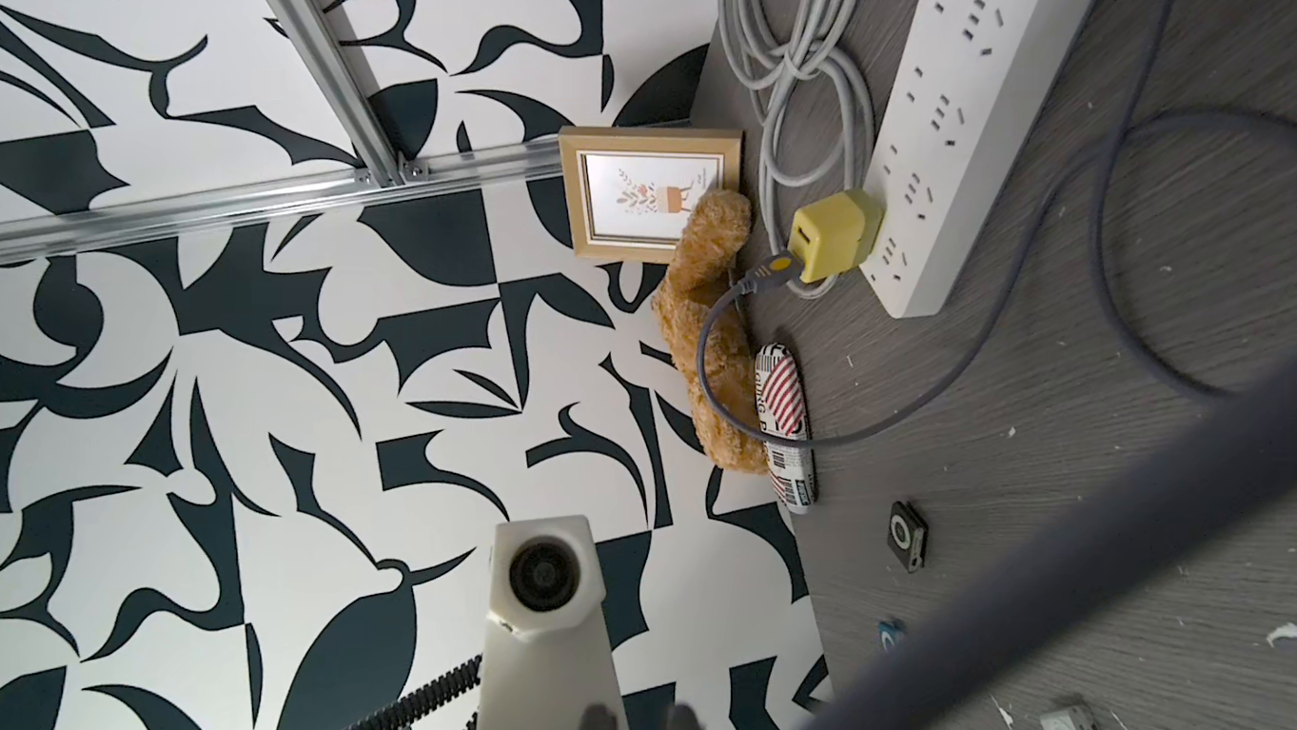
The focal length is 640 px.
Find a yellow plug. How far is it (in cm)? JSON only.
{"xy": [839, 224], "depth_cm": 36.2}
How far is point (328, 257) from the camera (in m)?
0.807
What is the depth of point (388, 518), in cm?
74.8
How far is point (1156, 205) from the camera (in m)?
0.243
